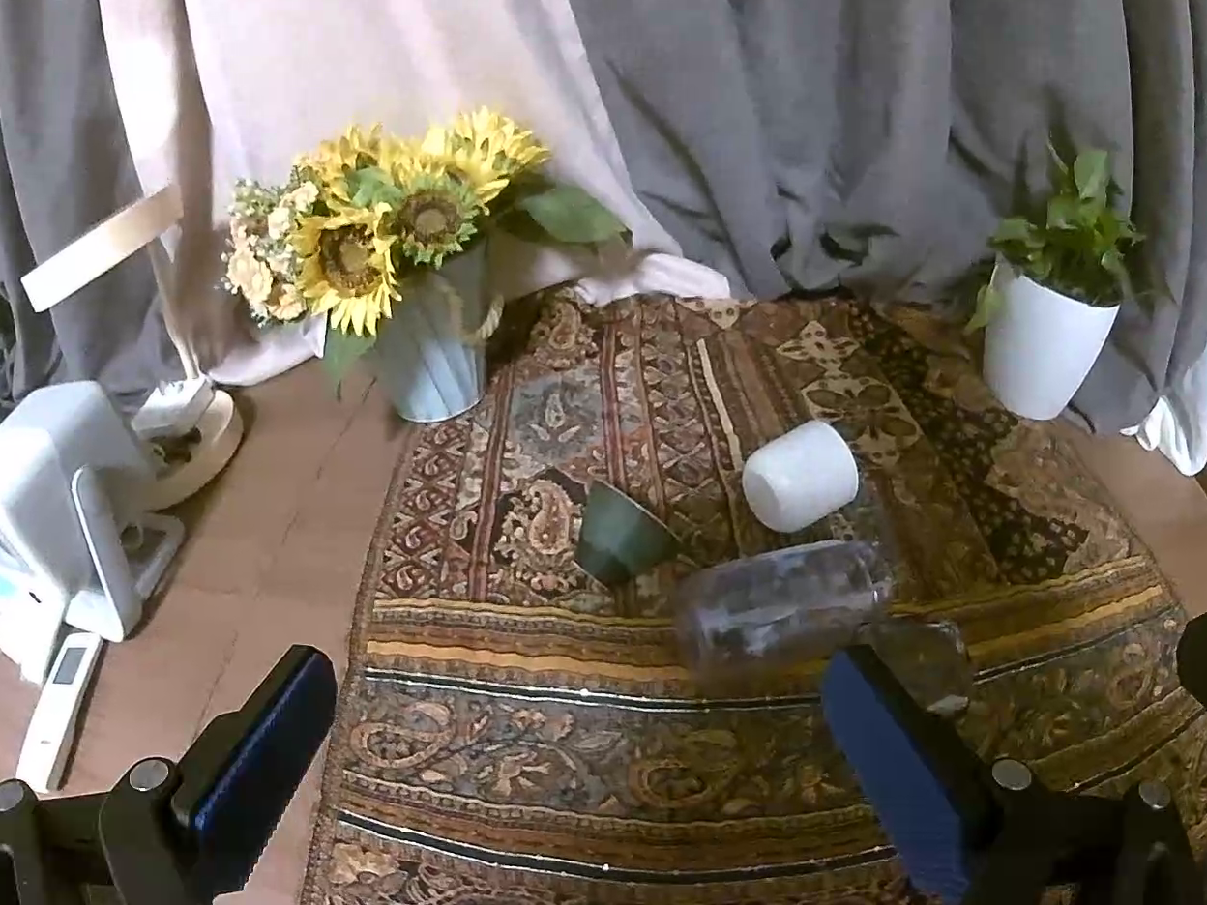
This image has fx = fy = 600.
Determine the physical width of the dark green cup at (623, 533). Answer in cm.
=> About 5.7cm
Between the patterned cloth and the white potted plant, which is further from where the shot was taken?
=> The white potted plant
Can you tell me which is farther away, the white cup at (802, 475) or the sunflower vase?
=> The sunflower vase
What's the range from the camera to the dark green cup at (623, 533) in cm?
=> About 36.7cm
